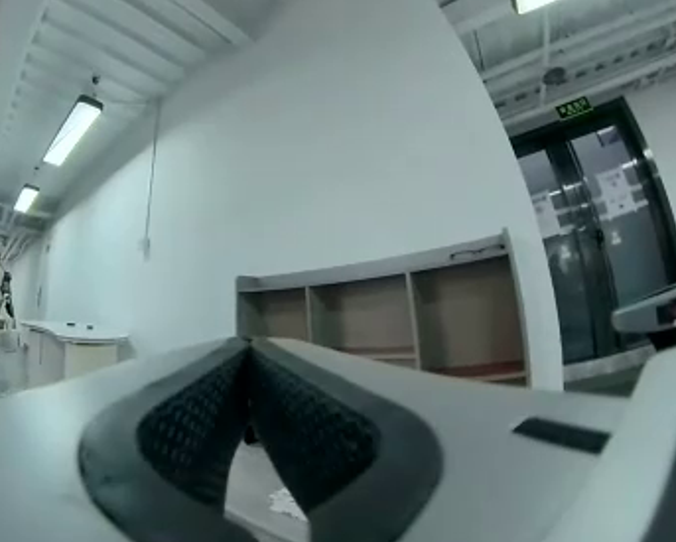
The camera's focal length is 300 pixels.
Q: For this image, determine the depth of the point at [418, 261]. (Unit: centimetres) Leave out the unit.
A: 86.8
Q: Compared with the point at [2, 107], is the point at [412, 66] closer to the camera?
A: yes
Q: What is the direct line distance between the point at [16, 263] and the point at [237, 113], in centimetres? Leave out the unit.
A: 525.7
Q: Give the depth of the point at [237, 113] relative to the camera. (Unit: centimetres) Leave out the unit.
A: 141.2
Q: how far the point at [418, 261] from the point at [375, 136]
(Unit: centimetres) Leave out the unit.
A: 48.7
